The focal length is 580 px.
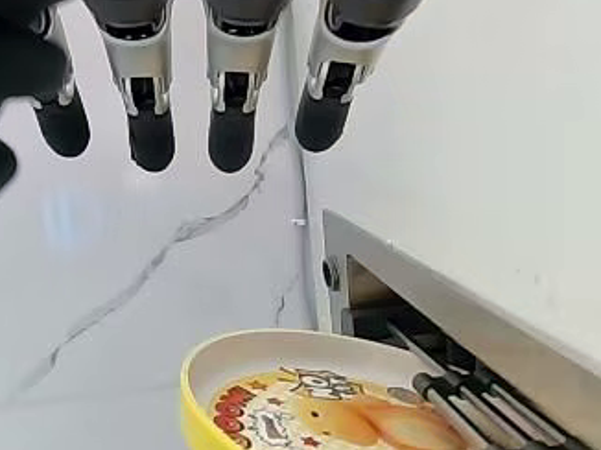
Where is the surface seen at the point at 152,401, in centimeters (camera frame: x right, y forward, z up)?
(-16.5, 62.7, -19.9)

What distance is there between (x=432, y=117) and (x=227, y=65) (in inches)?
6.18

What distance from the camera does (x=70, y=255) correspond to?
58.2 cm

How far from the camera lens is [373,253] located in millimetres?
386

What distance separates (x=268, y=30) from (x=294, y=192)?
18.65 inches

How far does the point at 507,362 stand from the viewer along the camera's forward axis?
9.31 inches

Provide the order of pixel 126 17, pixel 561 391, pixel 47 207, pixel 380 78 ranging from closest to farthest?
1. pixel 126 17
2. pixel 561 391
3. pixel 380 78
4. pixel 47 207

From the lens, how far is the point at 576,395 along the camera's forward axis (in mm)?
189

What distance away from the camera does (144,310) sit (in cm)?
60.7

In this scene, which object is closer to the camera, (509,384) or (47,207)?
(509,384)

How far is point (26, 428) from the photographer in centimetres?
60.7

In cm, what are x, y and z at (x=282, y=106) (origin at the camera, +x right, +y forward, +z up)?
(-1.9, 59.3, 11.9)

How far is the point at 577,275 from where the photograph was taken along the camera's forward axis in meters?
0.197

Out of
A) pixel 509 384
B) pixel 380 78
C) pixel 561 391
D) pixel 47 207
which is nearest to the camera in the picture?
pixel 561 391

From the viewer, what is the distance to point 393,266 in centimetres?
35.1

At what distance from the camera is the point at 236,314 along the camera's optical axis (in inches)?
24.59

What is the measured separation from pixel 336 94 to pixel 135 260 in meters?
0.476

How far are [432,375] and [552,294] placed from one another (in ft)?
0.387

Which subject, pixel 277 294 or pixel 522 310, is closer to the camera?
pixel 522 310

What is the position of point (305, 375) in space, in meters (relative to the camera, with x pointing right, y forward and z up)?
(0.002, 0.339, -0.087)

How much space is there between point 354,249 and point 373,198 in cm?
5.9

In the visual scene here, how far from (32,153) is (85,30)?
135mm

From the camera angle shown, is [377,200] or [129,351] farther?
[129,351]
